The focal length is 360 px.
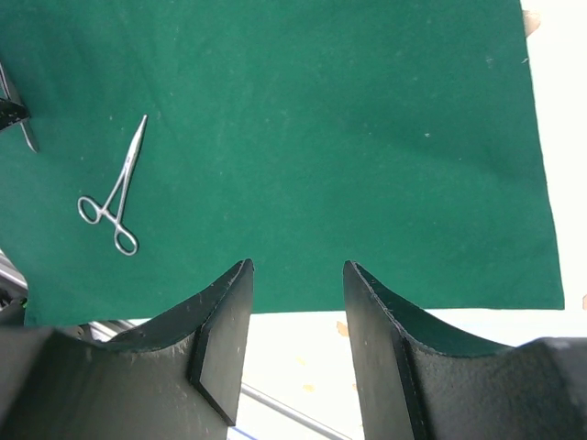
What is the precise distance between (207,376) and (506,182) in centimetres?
18.6

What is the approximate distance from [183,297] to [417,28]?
1.018ft

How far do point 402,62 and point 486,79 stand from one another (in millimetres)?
42

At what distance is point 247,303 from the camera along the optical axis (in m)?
0.13

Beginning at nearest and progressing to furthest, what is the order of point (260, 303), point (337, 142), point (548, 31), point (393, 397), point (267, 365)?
point (393, 397), point (548, 31), point (337, 142), point (260, 303), point (267, 365)

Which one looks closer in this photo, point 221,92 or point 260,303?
point 221,92

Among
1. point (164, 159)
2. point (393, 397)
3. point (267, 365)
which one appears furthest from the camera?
point (267, 365)

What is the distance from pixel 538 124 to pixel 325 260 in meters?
0.16

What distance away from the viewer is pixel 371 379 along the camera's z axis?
3.82 inches

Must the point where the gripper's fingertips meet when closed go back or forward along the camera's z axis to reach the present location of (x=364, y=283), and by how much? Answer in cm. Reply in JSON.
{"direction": "back", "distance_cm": 3.6}

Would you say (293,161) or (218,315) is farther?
(293,161)

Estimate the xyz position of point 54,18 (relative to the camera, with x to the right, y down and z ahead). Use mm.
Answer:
(-183, -153, 264)

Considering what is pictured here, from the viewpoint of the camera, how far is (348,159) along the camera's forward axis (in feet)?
0.74

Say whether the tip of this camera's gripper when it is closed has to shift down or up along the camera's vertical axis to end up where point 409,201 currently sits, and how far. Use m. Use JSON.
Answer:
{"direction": "up", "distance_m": 0.033}

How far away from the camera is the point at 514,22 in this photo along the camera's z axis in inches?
6.39

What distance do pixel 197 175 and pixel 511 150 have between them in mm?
213

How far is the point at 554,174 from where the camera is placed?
0.19 m

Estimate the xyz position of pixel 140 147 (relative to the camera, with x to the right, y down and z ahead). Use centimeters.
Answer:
(-13.0, -6.4, 29.2)

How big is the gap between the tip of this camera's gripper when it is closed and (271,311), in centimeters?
18.5

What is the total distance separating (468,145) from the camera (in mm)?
194

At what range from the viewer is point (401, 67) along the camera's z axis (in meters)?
0.19

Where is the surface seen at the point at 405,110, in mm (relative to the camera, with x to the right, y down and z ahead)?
(58, -64, 199)

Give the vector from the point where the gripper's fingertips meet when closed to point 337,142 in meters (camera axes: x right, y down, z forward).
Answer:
(0.024, -0.069, 0.074)

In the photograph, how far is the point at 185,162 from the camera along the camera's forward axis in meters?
0.28

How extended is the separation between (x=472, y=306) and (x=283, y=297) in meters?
0.15

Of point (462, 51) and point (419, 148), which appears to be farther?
point (419, 148)

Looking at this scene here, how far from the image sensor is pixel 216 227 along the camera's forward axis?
301 mm
